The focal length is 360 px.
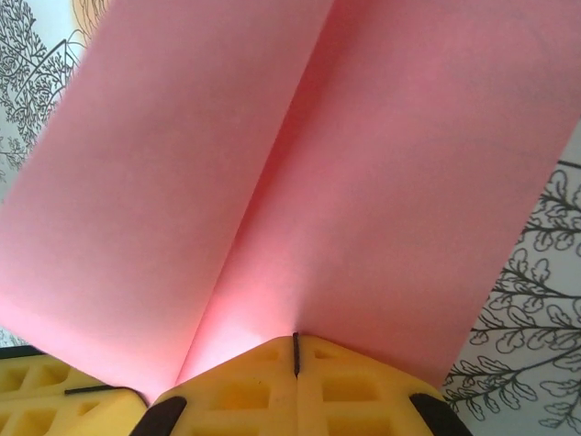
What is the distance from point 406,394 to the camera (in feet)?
0.20

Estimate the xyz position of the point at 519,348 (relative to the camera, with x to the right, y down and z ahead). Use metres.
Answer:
(0.041, 0.023, 0.063)

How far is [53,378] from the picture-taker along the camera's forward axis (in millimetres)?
129

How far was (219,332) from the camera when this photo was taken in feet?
0.36

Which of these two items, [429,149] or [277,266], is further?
[277,266]

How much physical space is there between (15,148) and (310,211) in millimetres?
148

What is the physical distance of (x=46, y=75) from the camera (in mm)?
124

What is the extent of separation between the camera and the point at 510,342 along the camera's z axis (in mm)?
64

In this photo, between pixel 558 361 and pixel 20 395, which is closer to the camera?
pixel 558 361

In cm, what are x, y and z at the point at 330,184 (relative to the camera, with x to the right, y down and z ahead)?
(0.8, -0.7, 7.5)

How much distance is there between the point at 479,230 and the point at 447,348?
1.01 inches

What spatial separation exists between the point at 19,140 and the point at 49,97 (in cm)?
3.8

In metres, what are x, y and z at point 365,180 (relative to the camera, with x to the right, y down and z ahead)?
(0.015, -0.007, 0.070)

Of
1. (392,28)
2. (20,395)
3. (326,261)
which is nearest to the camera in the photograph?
(392,28)

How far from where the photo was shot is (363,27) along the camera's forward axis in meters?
0.06

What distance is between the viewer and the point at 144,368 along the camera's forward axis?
0.10 m

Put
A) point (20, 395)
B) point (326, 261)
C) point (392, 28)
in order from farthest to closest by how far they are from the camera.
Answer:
point (20, 395)
point (326, 261)
point (392, 28)

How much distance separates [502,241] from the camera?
0.197 ft

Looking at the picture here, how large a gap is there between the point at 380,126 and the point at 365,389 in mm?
51

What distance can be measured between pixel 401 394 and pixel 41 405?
0.12 metres

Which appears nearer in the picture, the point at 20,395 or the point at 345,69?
the point at 345,69

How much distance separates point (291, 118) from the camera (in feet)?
0.25
